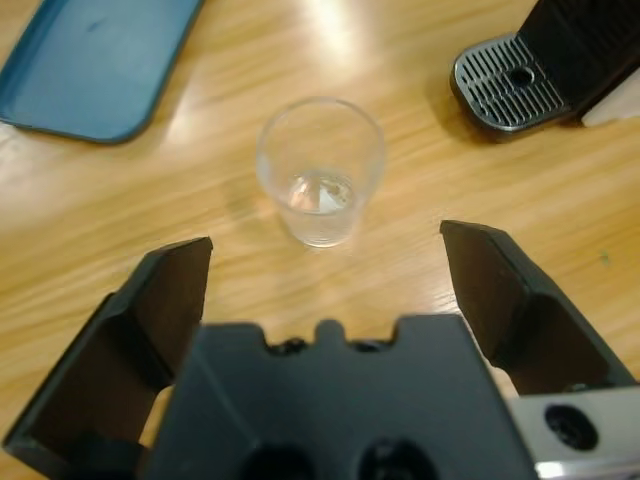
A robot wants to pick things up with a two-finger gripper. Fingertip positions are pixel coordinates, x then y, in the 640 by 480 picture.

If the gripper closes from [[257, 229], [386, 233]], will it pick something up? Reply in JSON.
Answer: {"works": false, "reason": "slips"}

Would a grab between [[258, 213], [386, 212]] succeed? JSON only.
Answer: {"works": true}

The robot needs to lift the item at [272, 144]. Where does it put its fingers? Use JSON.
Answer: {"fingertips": [[252, 182], [390, 172]]}

